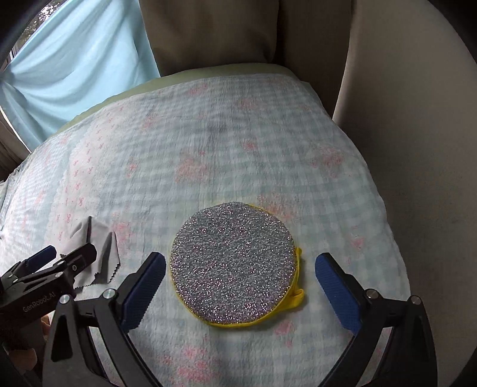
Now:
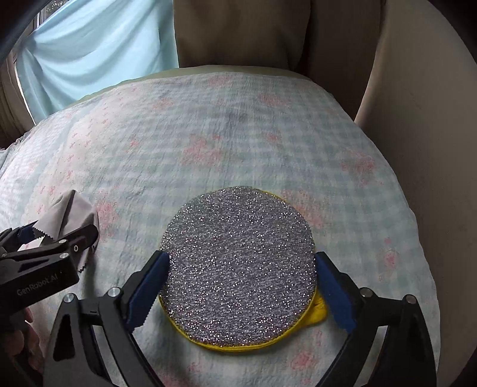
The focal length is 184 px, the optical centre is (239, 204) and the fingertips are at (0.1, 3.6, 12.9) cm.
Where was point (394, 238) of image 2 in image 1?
[361, 225]
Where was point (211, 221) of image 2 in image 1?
[212, 233]
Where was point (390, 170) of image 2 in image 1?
[359, 161]
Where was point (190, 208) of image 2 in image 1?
[195, 221]
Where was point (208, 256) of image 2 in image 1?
[211, 260]
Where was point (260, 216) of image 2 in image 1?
[248, 227]
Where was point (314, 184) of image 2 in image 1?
[285, 185]
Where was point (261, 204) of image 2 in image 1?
[249, 218]
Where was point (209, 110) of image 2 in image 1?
[192, 126]
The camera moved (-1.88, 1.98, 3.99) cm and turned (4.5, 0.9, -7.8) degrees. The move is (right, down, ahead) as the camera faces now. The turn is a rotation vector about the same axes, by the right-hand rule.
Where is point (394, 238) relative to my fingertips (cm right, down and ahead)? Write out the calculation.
In image 1: (361, 225)
Lens distortion: too large to triangulate
Estimated depth: about 11.5 cm
Right of the camera: about 13.6 cm
Down from the camera: about 3.0 cm
Offset = (right, down, depth) - fingertips = (13.6, 3.0, 11.5) - (0.1, 3.6, 12.9) = (13.5, -0.6, -1.4) cm
Is that point where the fingertips would close? no
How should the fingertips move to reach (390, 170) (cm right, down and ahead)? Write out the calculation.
In image 1: (359, 161)
Lens distortion: too large to triangulate
Estimated depth: about 15.8 cm
Right of the camera: about 17.7 cm
Down from the camera: about -3.9 cm
Offset = (right, down, depth) - fingertips = (17.7, -3.9, 15.8) - (0.1, 3.6, 12.9) = (17.6, -7.5, 2.9) cm
Is that point where the fingertips would close? no
